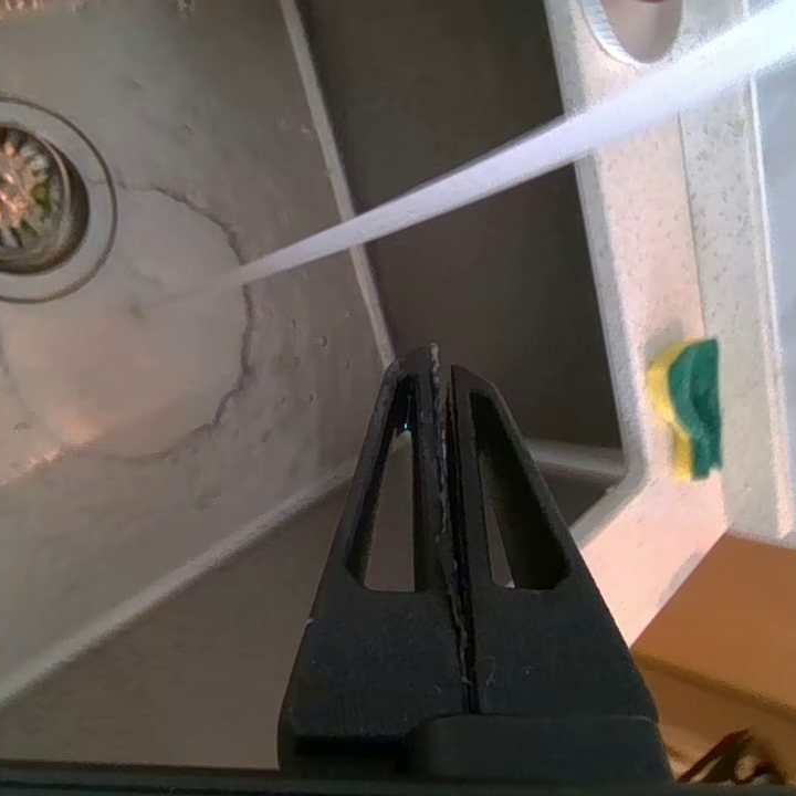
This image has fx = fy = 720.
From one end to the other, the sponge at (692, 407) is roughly 9.9 centimeters.
